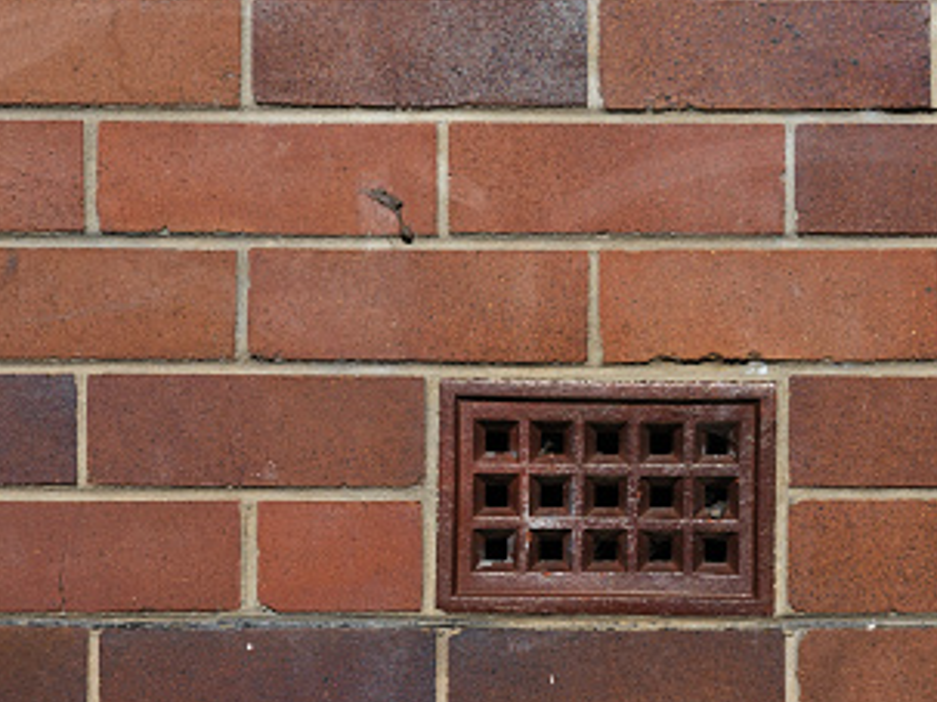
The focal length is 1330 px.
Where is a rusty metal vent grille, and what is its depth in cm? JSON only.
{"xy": [607, 499], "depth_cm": 91.2}
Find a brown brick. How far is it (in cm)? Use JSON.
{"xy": [771, 304], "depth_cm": 88.7}
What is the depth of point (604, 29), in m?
0.884
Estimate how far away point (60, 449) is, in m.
0.885
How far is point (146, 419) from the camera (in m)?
0.885
